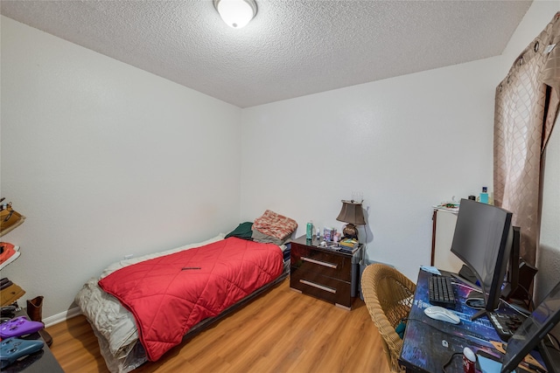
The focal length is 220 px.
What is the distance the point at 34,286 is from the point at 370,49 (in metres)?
3.63

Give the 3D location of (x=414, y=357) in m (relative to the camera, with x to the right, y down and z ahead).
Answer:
(0.49, 0.62, 0.80)

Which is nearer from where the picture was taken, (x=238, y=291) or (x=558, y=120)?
(x=558, y=120)

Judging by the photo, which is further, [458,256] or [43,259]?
[43,259]

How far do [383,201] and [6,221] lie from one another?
332cm

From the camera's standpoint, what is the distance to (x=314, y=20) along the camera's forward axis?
1.63 m

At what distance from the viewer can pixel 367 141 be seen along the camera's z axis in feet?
8.77

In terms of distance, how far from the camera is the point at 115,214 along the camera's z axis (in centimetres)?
234

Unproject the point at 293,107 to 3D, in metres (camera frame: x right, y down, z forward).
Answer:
(0.20, -1.18, 3.24)

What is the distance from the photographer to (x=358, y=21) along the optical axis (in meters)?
1.64

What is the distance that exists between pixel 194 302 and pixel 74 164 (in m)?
1.72

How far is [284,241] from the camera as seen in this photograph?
122 inches

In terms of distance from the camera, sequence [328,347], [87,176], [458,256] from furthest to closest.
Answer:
1. [87,176]
2. [328,347]
3. [458,256]

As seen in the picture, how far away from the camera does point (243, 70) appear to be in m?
2.43

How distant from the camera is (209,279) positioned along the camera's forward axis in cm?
199

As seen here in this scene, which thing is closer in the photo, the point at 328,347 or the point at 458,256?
the point at 458,256

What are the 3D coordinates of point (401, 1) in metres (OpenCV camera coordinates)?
(0.80, -1.23, 1.45)

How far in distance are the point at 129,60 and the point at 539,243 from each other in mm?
3597

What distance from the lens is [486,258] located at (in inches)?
41.8

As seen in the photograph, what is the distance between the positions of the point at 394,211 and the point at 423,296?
141 centimetres

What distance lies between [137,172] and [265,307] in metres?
2.07

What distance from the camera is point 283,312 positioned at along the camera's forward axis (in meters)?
2.28

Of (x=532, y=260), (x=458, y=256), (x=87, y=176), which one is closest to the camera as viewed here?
(x=532, y=260)
